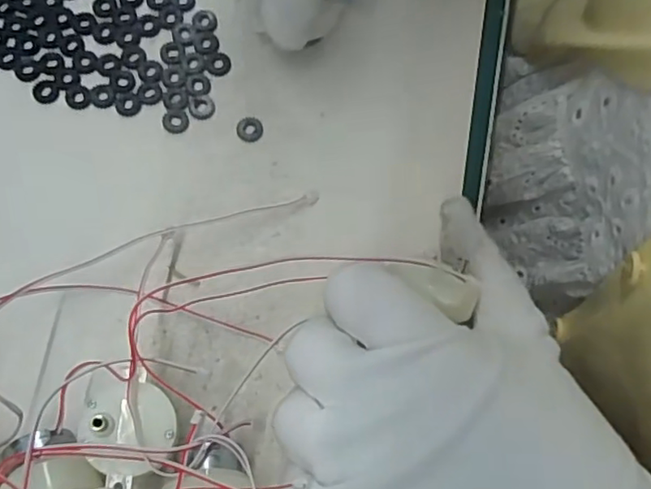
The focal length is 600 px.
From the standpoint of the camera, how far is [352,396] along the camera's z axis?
0.582 ft

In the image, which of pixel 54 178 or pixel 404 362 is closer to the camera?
pixel 404 362

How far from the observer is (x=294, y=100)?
260mm

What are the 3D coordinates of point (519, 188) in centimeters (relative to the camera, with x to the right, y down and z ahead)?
(9.6, -2.6, 31.5)

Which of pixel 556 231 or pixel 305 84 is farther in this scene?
pixel 556 231

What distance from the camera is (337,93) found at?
0.859ft

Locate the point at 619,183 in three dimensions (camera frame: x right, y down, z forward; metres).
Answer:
(0.117, -0.023, 0.258)

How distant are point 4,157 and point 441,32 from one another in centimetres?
19.0

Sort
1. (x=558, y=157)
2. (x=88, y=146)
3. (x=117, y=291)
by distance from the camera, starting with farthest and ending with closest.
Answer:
(x=558, y=157)
(x=88, y=146)
(x=117, y=291)

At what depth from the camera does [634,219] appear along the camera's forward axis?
247 millimetres

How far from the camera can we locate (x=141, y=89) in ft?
0.839

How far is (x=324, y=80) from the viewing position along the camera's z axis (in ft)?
0.866

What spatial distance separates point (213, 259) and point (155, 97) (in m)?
0.075

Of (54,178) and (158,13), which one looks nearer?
(54,178)

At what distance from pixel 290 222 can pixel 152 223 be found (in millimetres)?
55

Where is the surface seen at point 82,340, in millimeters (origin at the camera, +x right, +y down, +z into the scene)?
(-94, 37, 219)

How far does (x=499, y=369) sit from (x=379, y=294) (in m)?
0.043

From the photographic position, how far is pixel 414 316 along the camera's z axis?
0.618 feet

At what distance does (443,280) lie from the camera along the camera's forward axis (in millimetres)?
203

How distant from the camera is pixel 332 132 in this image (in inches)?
10.11

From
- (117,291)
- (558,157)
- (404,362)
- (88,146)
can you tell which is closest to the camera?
(404,362)

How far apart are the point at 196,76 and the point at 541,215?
0.592 feet

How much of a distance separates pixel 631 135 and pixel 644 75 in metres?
0.022
